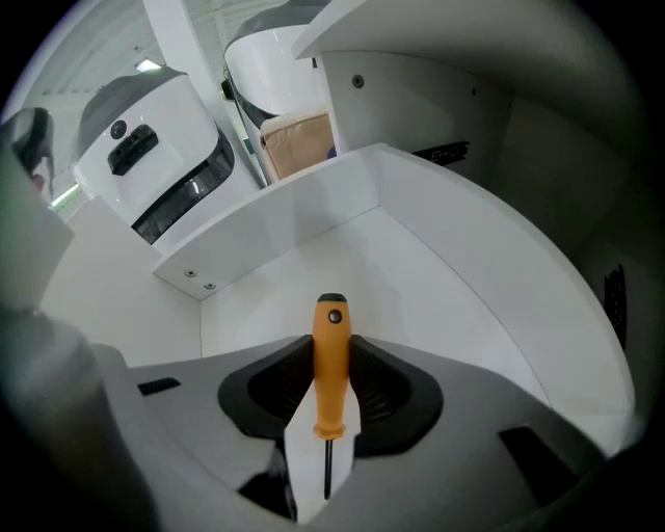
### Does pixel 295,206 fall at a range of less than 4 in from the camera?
no

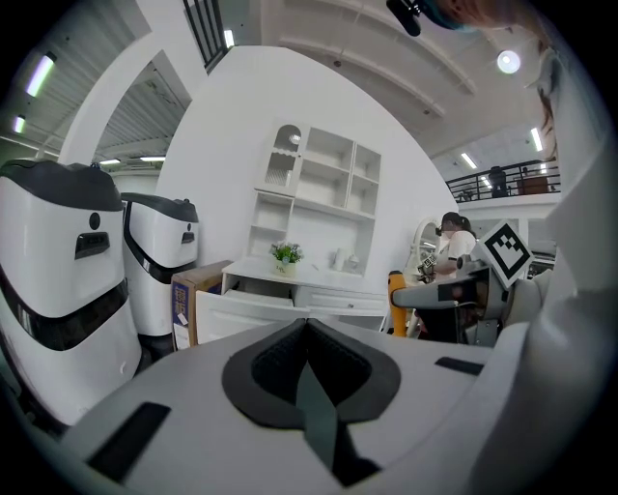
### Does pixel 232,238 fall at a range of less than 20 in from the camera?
no

